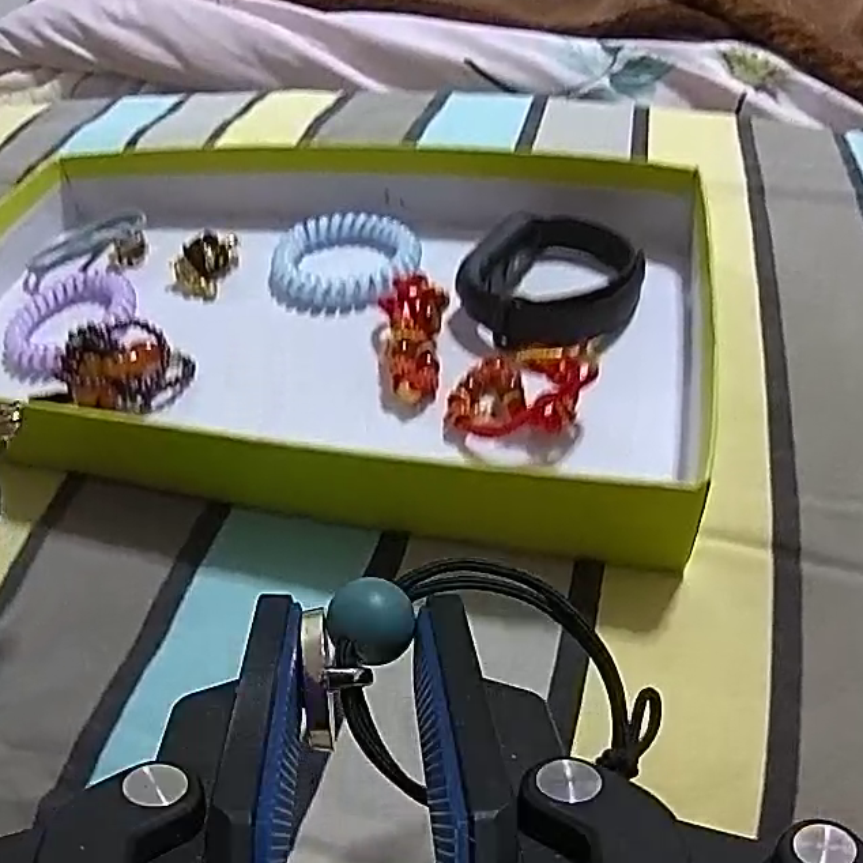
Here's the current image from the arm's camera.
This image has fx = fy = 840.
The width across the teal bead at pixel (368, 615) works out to 13 mm.
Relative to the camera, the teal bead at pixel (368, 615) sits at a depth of 116 mm.
